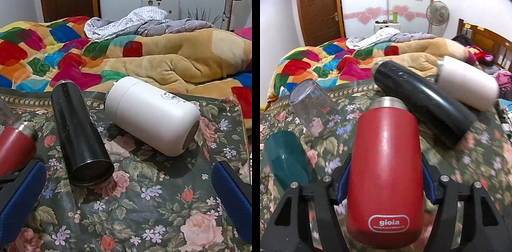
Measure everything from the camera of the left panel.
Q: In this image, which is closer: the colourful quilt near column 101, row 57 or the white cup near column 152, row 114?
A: the white cup
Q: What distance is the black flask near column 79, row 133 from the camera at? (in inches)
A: 10.0 in
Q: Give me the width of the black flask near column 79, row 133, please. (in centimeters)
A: 5.7 cm
